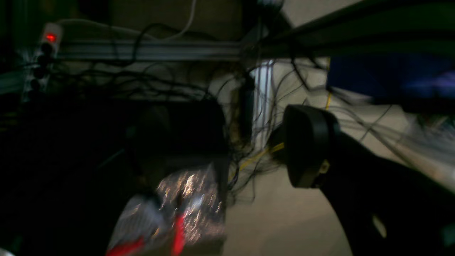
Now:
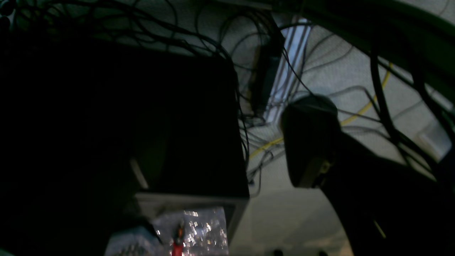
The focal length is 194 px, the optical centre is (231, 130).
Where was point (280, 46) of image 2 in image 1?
[252, 83]
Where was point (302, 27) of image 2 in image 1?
[265, 67]
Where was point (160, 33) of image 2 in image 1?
[162, 88]
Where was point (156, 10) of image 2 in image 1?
[158, 73]
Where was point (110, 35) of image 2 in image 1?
[125, 94]
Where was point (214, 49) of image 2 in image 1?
[203, 94]
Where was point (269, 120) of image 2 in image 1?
[256, 146]
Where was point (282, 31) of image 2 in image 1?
[251, 72]
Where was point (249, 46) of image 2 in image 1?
[229, 88]
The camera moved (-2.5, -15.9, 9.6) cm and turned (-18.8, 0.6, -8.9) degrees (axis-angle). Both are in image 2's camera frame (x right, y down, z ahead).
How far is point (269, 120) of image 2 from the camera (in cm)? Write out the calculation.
Match in image 1: (256, 146)
Lens distortion: small
Without the rotation = (256, 146) rotated by (18.8, -0.6, 8.9) degrees = (257, 85)
Disparity in y = 85 − 120 = -35 px
Pixels from centre = 85 − 130 = -45 px
Depth = (focal length × move down − pixels from centre × move ahead) ÷ disparity = (194 × (-15.9) − (-45) × 9.6) ÷ (-35) = (-3084.6 − (-432)) ÷ (-35) = -2652.6 ÷ (-35) = 75.8 cm
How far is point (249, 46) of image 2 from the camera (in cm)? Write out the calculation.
Match in image 1: (229, 88)
Lens distortion: small
Without the rotation = (229, 88) rotated by (18.8, -0.6, 8.9) degrees = (239, 14)
Disparity in y = 14 − 46 = -32 px
Pixels from centre = 14 − 130 = -116 px
Depth = (focal length × move down − pixels from centre × move ahead) ÷ disparity = (194 × (-15.9) − (-116) × 9.6) ÷ (-32) = (-3084.6 − (-1113.6)) ÷ (-32) = -1971 ÷ (-32) = 61.6 cm
